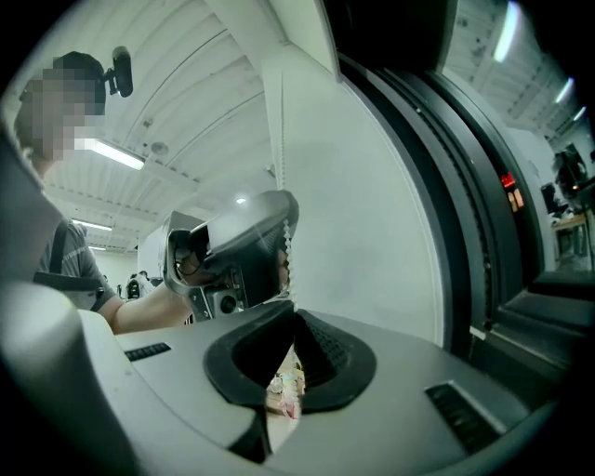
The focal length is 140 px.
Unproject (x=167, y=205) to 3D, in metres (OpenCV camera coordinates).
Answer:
(-2.582, -0.645, 2.238)

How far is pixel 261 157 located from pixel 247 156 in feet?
0.729

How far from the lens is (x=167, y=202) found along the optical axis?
86.36 inches

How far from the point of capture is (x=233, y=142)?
1.464m

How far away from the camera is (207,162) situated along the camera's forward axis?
165.5cm

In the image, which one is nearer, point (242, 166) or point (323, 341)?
point (323, 341)

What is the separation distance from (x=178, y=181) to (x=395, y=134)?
8.419ft

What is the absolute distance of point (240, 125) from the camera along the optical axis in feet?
4.134

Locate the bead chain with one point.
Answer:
(289, 255)

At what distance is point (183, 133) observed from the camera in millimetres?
1101

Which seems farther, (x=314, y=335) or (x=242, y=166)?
(x=242, y=166)

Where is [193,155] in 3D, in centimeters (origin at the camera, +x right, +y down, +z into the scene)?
(-133.8, -108.9, 146.6)

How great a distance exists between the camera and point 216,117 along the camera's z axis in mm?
1070

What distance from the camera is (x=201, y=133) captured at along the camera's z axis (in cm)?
119.5

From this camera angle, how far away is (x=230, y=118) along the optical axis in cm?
113.4

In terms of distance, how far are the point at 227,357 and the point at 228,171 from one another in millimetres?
2253

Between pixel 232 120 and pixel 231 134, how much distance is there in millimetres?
191
